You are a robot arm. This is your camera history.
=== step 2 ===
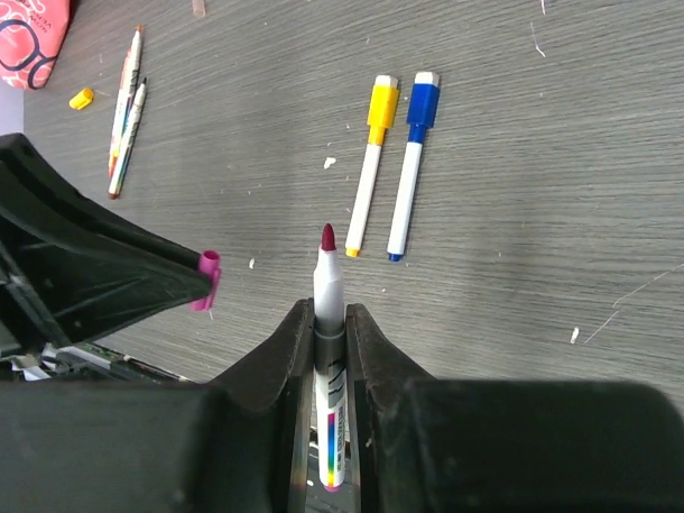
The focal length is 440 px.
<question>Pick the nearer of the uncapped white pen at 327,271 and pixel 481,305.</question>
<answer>The uncapped white pen at 327,271 is closest.</answer>
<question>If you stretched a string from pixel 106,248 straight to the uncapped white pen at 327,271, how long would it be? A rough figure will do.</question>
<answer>That's roughly 6 inches.</answer>
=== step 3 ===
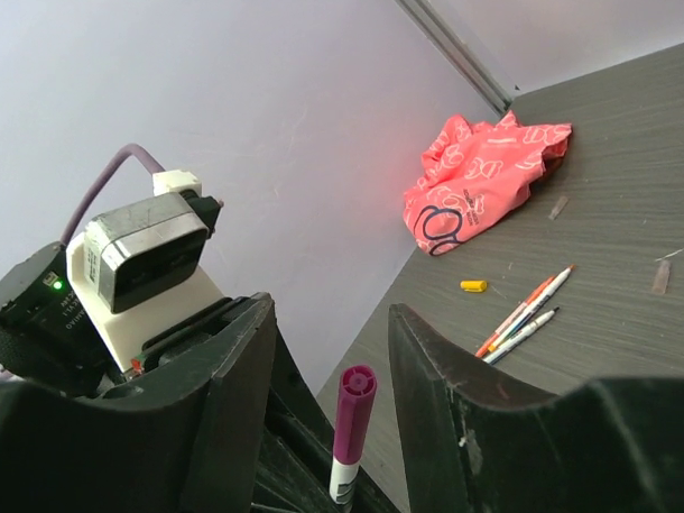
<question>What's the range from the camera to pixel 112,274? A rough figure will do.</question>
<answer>Roughly 6 inches from the viewpoint.</answer>
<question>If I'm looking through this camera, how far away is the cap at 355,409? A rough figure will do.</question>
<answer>It's roughly 6 inches from the lens.</answer>
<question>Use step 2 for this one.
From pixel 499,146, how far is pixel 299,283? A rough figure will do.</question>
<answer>6 inches or so.</answer>
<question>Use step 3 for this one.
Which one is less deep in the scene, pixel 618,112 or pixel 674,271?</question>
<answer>Pixel 674,271 sits closer.</answer>
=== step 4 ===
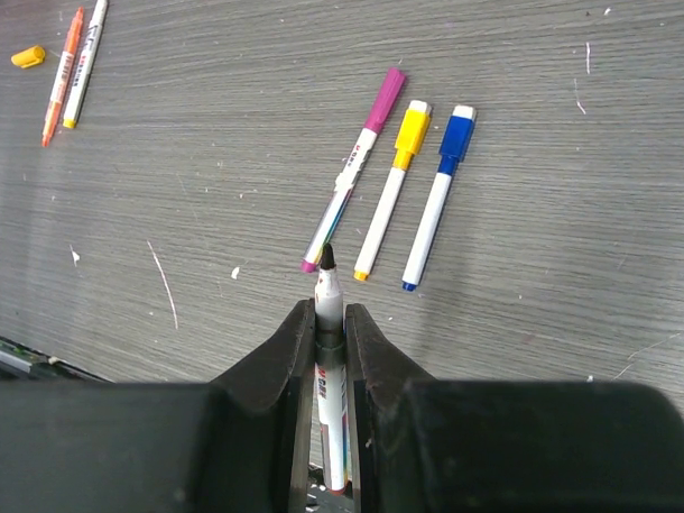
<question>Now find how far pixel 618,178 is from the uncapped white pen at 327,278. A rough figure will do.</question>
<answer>I get 7 inches.</answer>
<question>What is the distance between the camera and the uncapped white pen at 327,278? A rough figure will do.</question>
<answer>5 inches.</answer>
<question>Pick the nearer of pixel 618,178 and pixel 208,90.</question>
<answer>Closer: pixel 618,178</answer>
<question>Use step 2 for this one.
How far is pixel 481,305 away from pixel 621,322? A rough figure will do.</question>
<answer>That's roughly 3 inches.</answer>
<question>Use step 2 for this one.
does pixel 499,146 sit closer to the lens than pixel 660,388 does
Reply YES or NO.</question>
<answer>NO</answer>
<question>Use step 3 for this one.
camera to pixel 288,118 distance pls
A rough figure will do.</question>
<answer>It's roughly 30 inches from the lens.</answer>
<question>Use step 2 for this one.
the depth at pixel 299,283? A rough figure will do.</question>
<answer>About 13 inches.</answer>
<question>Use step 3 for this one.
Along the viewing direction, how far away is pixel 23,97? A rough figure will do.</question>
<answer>It's 24 inches away.</answer>
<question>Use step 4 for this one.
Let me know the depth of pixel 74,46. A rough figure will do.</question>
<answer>Depth: 16 inches.</answer>
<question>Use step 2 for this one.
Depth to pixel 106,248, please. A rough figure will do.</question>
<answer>Depth: 9 inches.</answer>
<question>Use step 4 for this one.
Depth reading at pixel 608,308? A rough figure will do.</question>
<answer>It's roughly 9 inches from the lens.</answer>
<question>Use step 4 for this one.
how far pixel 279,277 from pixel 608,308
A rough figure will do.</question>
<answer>Around 8 inches, point to point.</answer>
